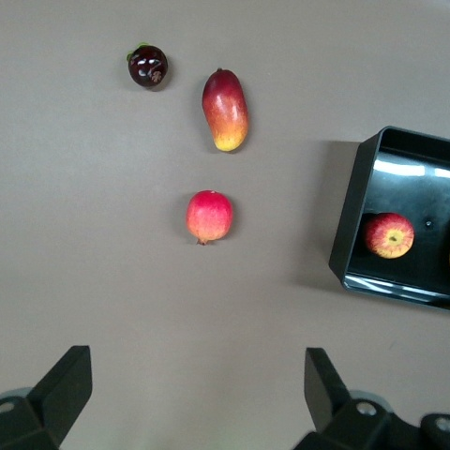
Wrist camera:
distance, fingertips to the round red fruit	0.40 metres
